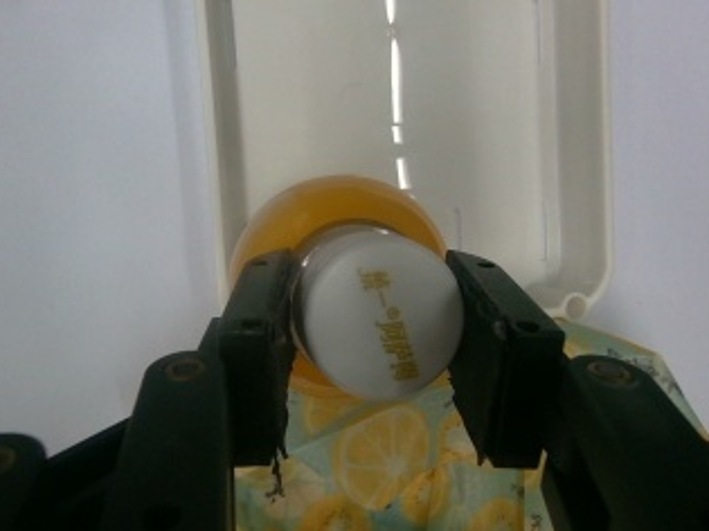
Prompt: Before the grasp: does the white cap fit within a 6.9 cm grip aperture? Answer yes or no.
Response: yes

Prompt: At what distance from the camera does the lemon-print cloth appear?
Response: about 19.5 cm

Prompt: Please compute the straight-line distance between the lemon-print cloth at x=383, y=475 and the white cap at x=377, y=316.
Response: about 13.0 cm

